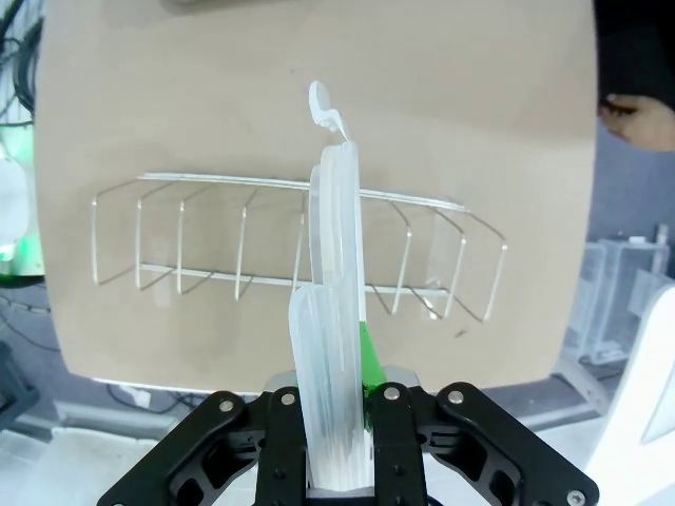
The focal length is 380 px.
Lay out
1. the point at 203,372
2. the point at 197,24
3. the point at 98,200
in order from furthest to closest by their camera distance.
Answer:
1. the point at 203,372
2. the point at 98,200
3. the point at 197,24

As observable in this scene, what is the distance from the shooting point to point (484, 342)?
0.393 m

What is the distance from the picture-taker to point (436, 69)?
31.0 cm

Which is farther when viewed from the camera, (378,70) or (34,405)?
(34,405)

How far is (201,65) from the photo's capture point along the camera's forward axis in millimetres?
296

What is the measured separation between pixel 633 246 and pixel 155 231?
1720 millimetres

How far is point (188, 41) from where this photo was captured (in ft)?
0.946

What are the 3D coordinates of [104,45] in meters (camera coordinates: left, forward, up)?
(0.224, 0.280, 0.209)

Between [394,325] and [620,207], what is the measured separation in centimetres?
154.9

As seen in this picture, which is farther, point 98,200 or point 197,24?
point 98,200

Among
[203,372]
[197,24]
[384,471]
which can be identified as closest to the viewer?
[384,471]

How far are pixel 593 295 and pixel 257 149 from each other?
4.690 feet

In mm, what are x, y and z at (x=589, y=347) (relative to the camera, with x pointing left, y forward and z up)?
(-1108, 1401, -374)

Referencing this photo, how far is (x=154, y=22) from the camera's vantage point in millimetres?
279

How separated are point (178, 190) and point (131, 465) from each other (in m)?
1.432

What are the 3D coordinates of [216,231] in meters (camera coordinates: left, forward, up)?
(0.110, 0.340, 0.028)

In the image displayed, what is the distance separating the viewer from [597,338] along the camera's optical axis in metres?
1.398

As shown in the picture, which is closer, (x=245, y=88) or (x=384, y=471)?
(x=384, y=471)

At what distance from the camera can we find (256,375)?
383 mm

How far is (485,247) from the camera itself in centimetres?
36.2

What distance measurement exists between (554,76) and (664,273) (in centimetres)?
166.9

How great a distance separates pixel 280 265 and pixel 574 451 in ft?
5.965

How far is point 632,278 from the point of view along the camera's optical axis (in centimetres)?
135.6
